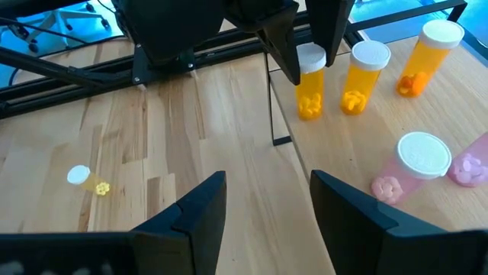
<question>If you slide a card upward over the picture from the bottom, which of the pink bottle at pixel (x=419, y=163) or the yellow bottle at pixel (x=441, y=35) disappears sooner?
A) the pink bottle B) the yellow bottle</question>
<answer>A) the pink bottle</answer>
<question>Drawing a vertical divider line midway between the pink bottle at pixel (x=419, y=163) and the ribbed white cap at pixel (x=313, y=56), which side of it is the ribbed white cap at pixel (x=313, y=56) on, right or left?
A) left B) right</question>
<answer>A) left</answer>
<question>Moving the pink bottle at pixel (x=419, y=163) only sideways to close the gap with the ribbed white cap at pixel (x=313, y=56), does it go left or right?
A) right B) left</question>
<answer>B) left</answer>
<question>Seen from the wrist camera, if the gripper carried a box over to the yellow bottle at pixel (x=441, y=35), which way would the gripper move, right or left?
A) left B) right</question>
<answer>B) right</answer>
